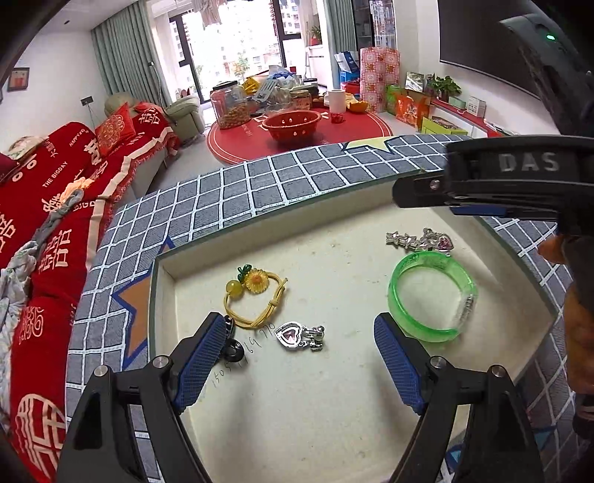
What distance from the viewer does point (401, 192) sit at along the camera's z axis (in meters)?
0.120

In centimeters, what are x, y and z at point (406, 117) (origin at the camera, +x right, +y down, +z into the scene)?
(102.7, -131.6, 174.9)

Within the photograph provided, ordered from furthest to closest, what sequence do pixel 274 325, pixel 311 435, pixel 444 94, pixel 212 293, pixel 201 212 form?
pixel 444 94 > pixel 201 212 > pixel 212 293 > pixel 274 325 > pixel 311 435

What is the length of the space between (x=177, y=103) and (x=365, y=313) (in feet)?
9.104

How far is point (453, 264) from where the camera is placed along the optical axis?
0.157 m

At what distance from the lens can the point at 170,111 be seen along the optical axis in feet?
5.276

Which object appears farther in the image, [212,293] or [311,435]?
[212,293]

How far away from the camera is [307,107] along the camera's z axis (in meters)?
0.865

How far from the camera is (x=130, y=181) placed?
95.9cm

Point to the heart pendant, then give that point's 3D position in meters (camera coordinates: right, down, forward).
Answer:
(293, 335), at (-0.004, 0.055, 0.149)

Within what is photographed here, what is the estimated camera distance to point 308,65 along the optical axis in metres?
3.191

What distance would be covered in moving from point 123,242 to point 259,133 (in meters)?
0.653

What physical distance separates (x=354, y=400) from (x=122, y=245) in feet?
1.110

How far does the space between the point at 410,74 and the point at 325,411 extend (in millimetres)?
2842

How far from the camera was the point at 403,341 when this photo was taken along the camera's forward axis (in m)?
0.086

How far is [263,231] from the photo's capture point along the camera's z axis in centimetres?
20.1

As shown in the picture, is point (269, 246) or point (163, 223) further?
point (163, 223)

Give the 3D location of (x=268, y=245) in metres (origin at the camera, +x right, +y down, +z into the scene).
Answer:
(-0.029, -0.008, 0.210)
